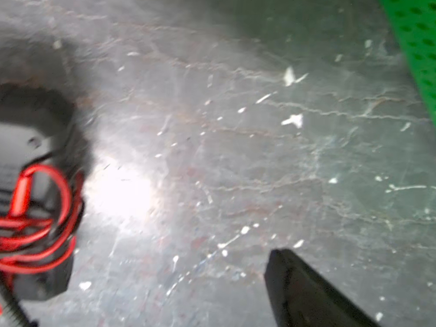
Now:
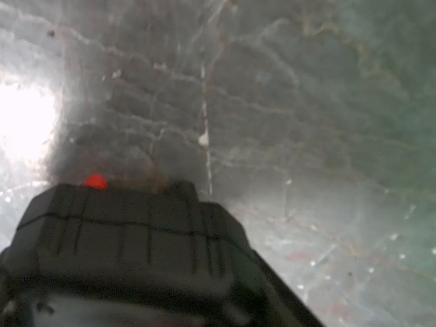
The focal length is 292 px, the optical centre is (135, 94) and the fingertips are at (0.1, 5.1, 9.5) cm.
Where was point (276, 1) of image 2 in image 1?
out of view
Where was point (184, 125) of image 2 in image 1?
[42, 36]
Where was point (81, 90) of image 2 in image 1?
out of view
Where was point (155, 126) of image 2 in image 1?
[25, 39]
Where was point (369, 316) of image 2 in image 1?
[217, 176]
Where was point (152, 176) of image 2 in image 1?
[31, 77]
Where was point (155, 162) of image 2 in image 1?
[31, 66]
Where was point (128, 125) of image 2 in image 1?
[7, 41]
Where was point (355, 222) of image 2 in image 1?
[176, 94]
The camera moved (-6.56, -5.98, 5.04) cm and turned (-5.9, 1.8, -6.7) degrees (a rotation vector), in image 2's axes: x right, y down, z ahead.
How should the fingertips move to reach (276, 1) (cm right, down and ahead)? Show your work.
In image 1: out of view, so can't triangulate
Depth ≈ 8.3 cm
Right of the camera ≈ 4.1 cm
Down from the camera ≈ -2.5 cm
Offset = (right, down, depth) - fingertips = (4.1, -2.5, 8.3) - (0.1, 5.1, 9.5) = (4.0, -7.6, -1.2) cm
Between the fingers? no
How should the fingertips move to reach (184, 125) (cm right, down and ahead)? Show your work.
In image 1: (42, 36)
Lens distortion: small
Corrected for the turn = (42, 36) rotated by (5.9, -1.8, 6.7) degrees = (39, -8)
Parallax in x = 39 - 184 = -145 px
Pixels from centre = 39 - 135 = -96 px
Depth = (focal length × move right - pixels from centre × move ahead) / parallax = (292 × (-6.56) - (-96) × 5.04) / (-145) = (-1915.52 - (-483.84)) / (-145) = -1431.68 / (-145) = 9.9 cm
Right of the camera = (x - centre x) × depth / focal length = (184 - 135) × 9.9 / 292 = 1.7 cm
Down from the camera = (y - centre y) × depth / focal length = (125 - 94) × 9.9 / 292 = 1.1 cm
Offset = (right, down, depth) - fingertips = (1.7, 1.1, 9.9) - (0.1, 5.1, 9.5) = (1.6, -4.0, 0.4) cm
Between the fingers? no
